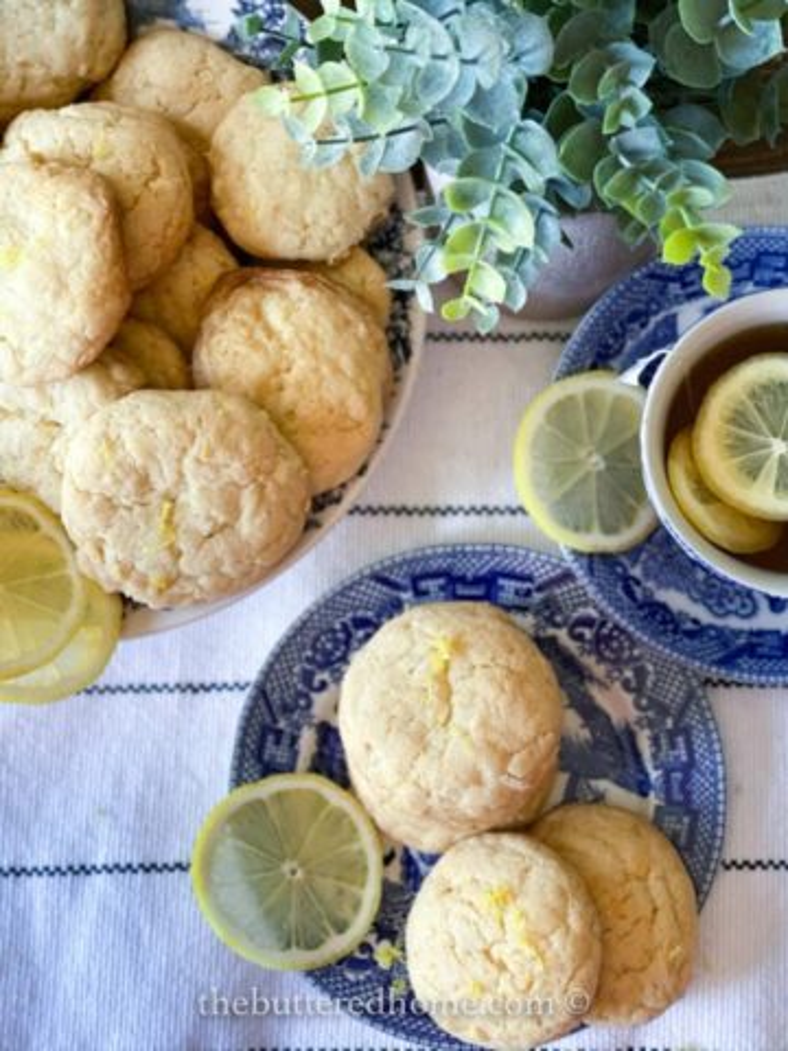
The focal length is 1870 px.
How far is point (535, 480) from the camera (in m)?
0.547
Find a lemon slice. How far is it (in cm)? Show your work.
Location: (290, 872)
Endpoints: (268, 778), (311, 968)
Span in the image = sqrt((311 - 268)^2 + (968 - 778)^2) = 195 px
True span ≈ 5.7 cm
Depth = focal length * true span / span in the image = 1870 * 5.7 / 195 = 54.7 cm
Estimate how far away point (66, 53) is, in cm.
51.6
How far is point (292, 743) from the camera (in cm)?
56.1
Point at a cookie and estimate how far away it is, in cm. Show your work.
Location: (449, 723)
Endpoints: (438, 850), (460, 603)
Span in the image = sqrt((460 - 438)^2 + (850 - 603)^2) = 248 px
True span ≈ 7.1 cm
Depth = focal length * true span / span in the image = 1870 * 7.1 / 248 = 53.5 cm
